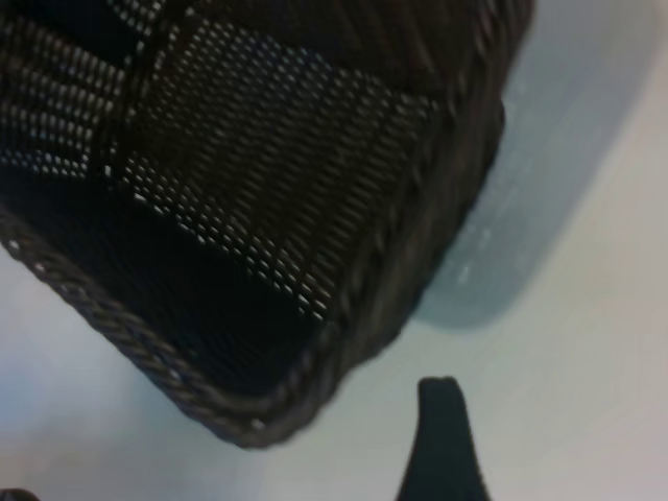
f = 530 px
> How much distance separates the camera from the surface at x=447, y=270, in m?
0.354
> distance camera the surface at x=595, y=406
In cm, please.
29.0
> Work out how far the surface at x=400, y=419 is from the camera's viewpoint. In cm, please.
33.3
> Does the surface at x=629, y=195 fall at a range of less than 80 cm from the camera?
yes
